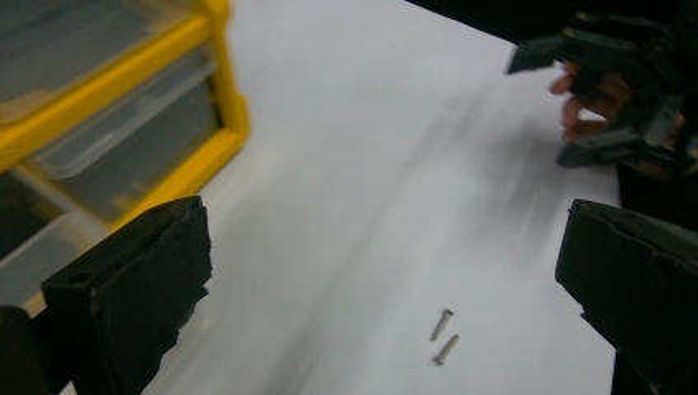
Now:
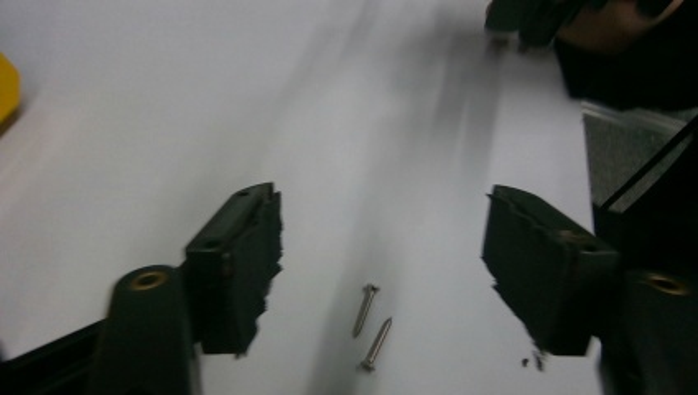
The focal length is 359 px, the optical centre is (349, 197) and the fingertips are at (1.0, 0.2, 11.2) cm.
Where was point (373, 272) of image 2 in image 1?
[449, 302]
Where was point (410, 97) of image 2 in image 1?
[493, 185]
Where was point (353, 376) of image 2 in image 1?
[427, 364]
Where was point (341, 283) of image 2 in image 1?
[422, 304]
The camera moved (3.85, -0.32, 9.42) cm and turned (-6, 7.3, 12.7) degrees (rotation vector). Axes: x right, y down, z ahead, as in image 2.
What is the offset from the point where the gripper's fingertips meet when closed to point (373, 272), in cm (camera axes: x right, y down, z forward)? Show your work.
In image 1: (449, 302)
Lens distortion: small
With the camera's turn undone = (449, 302) rotated by (6, -7.3, -12.7) degrees = (415, 242)
Parallax in x = 415 - 373 = 42 px
Pixels from centre = 415 - 349 = 66 px
Depth = (focal length · move right - pixels from centre · move ahead) / parallax = (359 · 3.85 - 66 · 9.42) / 42 = (1382.15 - 621.72) / 42 = 760.43 / 42 = 18.1 cm
Right of the camera = (x - centre x) · depth / focal length = (373 - 349) · 18.1 / 359 = 1.2 cm
Down from the camera = (y - centre y) · depth / focal length = (272 - 197) · 18.1 / 359 = 3.8 cm
From the fingertips = (right, down, depth) - fingertips = (1.2, 3.8, 18.1) - (1.0, 0.2, 11.2) = (0.2, 3.6, 6.9) cm
Is that point where the fingertips would close? no
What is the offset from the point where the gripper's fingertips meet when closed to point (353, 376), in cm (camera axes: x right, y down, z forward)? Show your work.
In image 1: (427, 364)
Lens distortion: small
With the camera's turn undone = (427, 364) rotated by (6, -7.3, -12.7) degrees = (407, 302)
Parallax in y = 302 - 376 = -74 px
Pixels from centre = 302 - 197 = 105 px
Depth = (focal length · move down - pixels from centre · move ahead) / parallax = (359 · (-0.32) - 105 · 9.42) / (-74) = (-114.88 - 989.1) / (-74) = -1103.98 / (-74) = 14.9 cm
Right of the camera = (x - centre x) · depth / focal length = (353 - 349) · 14.9 / 359 = 0.2 cm
Down from the camera = (y - centre y) · depth / focal length = (376 - 197) · 14.9 / 359 = 7.4 cm
From the fingertips = (right, down, depth) - fingertips = (0.2, 7.4, 14.9) - (1.0, 0.2, 11.2) = (-0.8, 7.2, 3.7) cm
Is that point where the fingertips would close? no
